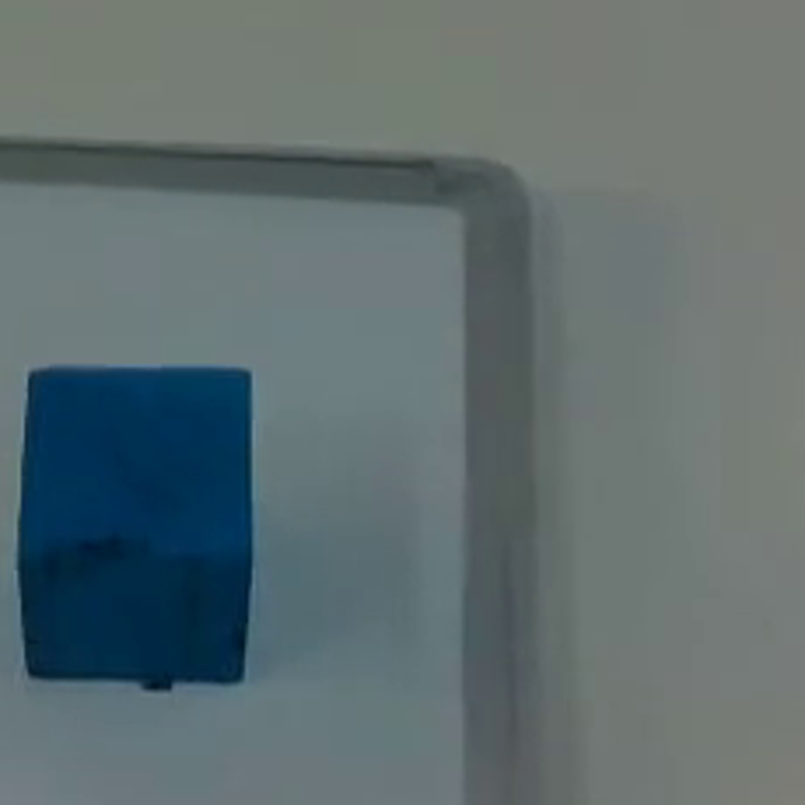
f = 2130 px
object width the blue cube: 48 mm.
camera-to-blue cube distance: 439 mm.
